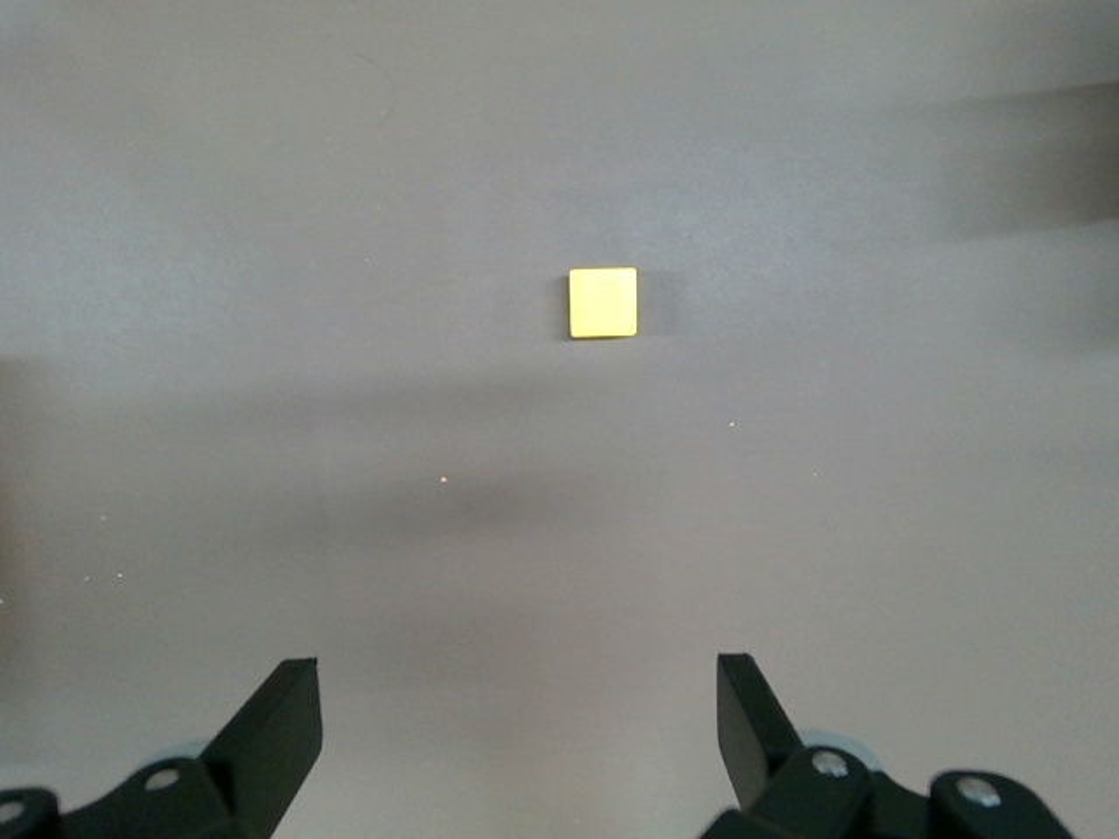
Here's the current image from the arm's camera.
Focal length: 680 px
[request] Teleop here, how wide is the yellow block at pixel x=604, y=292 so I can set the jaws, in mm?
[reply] Looks like 48 mm.
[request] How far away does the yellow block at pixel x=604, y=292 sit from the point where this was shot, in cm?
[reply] 50 cm or so.
